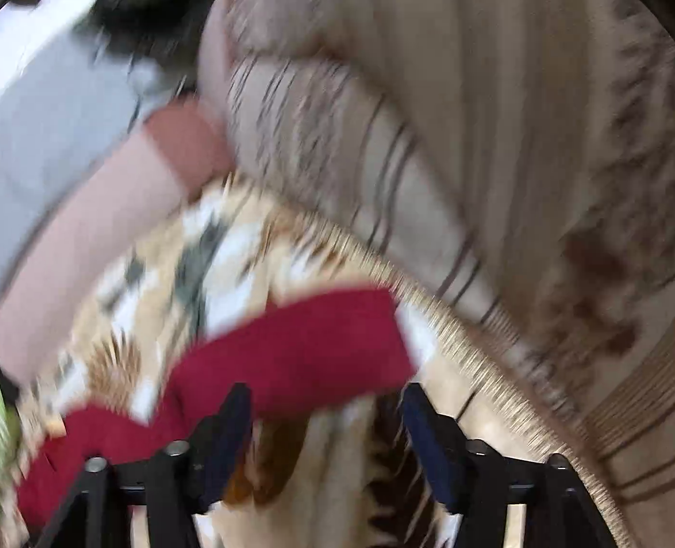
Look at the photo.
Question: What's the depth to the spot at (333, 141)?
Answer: 24.0 cm

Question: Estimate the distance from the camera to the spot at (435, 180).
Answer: 18.4 cm

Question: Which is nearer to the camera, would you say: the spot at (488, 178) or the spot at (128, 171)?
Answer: the spot at (488, 178)

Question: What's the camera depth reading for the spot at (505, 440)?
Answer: 13.8 cm

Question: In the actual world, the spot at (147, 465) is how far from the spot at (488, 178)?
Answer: 18.8 cm

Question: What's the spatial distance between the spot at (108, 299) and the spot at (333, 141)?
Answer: 42.7 cm

